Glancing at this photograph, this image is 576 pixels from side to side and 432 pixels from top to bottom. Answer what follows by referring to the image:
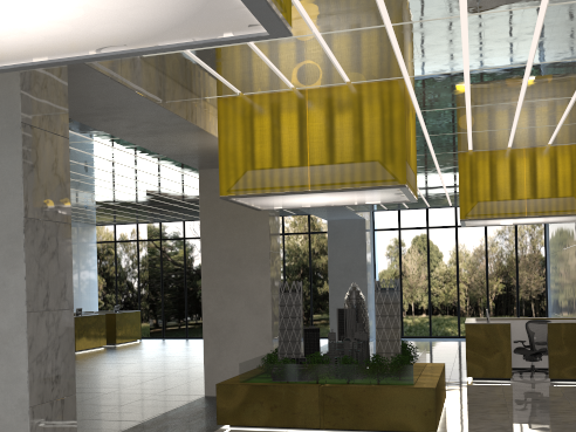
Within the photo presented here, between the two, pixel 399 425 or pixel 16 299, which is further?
pixel 399 425

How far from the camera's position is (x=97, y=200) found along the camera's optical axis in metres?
37.0

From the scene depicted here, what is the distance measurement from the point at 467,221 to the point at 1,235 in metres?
20.1

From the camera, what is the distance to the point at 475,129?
2402 centimetres

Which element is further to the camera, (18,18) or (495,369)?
(495,369)

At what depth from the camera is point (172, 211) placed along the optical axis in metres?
43.8

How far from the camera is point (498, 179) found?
91.8 feet

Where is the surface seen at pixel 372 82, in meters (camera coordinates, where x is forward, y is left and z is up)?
(17.66, -1.31, 2.18)

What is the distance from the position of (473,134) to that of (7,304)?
53.7 ft

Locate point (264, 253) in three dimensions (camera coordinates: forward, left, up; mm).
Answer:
(23775, 564, -861)

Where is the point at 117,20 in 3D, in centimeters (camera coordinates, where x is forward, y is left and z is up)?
(587, 97, 114)

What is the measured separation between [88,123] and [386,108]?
4.89 m

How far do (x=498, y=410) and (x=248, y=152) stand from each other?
7695 mm

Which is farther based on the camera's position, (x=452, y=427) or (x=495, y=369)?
(x=495, y=369)

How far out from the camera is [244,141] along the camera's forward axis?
58.9ft

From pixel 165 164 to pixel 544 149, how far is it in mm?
9395

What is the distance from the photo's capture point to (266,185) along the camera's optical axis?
17.8m

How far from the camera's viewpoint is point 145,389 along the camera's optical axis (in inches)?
995

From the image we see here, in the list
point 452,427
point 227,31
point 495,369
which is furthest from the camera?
point 495,369

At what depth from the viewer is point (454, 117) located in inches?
871

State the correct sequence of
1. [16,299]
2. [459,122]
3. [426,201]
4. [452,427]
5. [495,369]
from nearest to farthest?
[16,299] → [452,427] → [459,122] → [495,369] → [426,201]

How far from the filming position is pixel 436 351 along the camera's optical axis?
129 ft

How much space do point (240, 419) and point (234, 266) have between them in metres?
6.37
